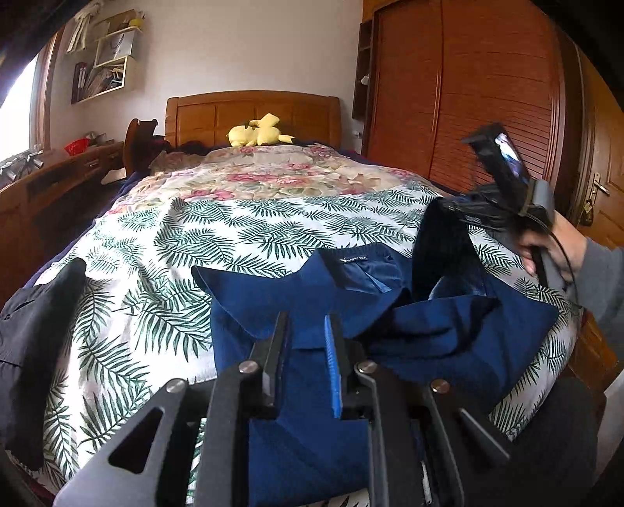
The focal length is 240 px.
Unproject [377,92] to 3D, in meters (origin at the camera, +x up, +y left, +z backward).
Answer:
(1.247, -0.509, -1.429)

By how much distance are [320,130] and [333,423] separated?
6.803 feet

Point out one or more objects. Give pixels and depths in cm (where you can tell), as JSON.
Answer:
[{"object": "navy blue garment", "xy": [312, 296], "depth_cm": 26.6}, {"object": "palm-leaf sheet", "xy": [254, 226], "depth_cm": 55.0}, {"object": "floral quilt", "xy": [273, 172]}, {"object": "black garment", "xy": [35, 332]}, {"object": "yellow plush toy", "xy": [257, 131], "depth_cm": 154.3}, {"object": "wooden wardrobe", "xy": [468, 98], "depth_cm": 75.1}]

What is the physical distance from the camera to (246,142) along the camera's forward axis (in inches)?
59.42

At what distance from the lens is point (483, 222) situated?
0.217 m

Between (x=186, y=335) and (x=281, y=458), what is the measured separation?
182mm

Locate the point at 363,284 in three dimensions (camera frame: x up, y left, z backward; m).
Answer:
(-0.038, -0.082, -0.360)

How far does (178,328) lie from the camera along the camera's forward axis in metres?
0.253

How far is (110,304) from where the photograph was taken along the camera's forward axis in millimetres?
253

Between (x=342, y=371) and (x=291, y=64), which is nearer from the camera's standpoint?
(x=342, y=371)

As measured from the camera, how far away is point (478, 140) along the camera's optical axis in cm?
17.4

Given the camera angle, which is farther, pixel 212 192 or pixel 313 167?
pixel 313 167

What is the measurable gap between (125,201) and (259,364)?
95.4 cm

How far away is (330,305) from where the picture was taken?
0.256 meters

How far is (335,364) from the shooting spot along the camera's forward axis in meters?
0.083

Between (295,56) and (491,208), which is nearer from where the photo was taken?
(491,208)

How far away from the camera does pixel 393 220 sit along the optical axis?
0.639 m

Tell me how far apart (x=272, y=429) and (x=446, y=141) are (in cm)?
132.4
